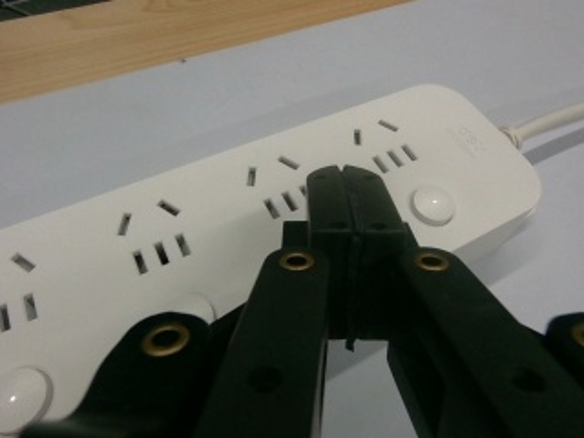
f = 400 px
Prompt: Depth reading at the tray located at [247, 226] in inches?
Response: Not in this picture

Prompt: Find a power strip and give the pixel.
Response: [229, 239]

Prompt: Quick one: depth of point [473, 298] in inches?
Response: 2.6 inches

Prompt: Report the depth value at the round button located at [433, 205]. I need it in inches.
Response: 5.0 inches

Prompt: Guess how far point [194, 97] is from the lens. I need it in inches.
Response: 7.8 inches

